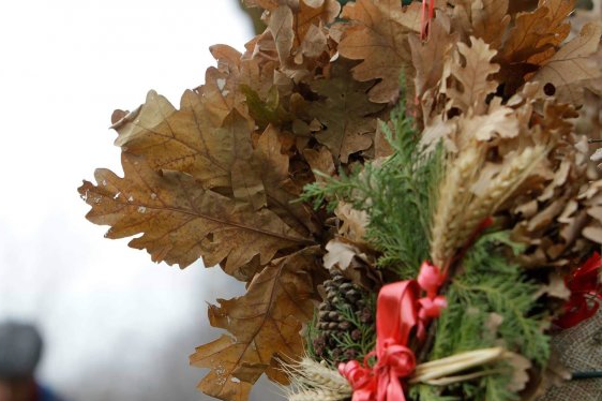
The true width of the pine cone at (x=340, y=317) is 1.3 inches.
The true length of the pine cone at (x=340, y=317), not its pixel size, is 1.9 inches.
The real-world distance between the dried oak leaf at (x=183, y=219) and the pine cone at (x=340, y=317) is approximately 4.8 inches.
The estimate for the length of the dried oak leaf at (x=183, y=219) is 5.7 inches.
In the real scene, the red satin bow at (x=390, y=366) and the green evergreen sprig at (x=401, y=197) are separated by 3.7 inches, point to point.
